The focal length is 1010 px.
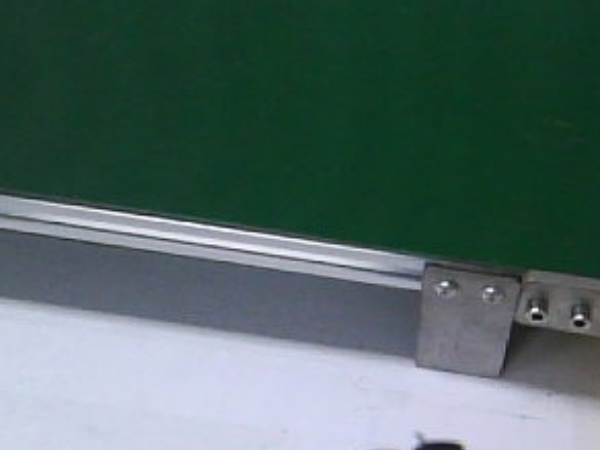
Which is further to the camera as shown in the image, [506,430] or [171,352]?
[171,352]

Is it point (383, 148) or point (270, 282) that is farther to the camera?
point (270, 282)

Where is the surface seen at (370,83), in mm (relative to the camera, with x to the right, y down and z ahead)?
(27, -53, 380)

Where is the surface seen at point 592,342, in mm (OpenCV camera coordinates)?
(115, 46, 390)

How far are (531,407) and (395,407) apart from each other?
5.1 centimetres

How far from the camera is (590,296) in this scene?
0.325m

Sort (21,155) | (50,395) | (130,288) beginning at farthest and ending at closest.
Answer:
(130,288) > (50,395) > (21,155)

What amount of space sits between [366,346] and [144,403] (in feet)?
0.284

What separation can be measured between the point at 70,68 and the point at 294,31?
0.278ft

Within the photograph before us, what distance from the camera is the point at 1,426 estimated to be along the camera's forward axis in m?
0.384

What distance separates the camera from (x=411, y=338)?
0.396 meters

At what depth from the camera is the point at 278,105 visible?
37.6cm

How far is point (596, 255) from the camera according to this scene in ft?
1.084

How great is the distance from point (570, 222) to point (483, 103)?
0.199ft

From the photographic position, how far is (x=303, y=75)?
0.384 meters

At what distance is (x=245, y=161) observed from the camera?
14.22 inches

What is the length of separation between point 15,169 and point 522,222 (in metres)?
0.175

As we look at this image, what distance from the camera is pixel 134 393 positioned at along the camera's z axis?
15.30 inches

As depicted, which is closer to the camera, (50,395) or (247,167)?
(247,167)

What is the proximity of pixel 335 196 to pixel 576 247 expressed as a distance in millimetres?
84

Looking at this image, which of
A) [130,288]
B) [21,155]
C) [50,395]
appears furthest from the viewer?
[130,288]

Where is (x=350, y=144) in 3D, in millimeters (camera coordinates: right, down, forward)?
(18, -29, 364)

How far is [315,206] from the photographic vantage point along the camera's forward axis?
0.348m
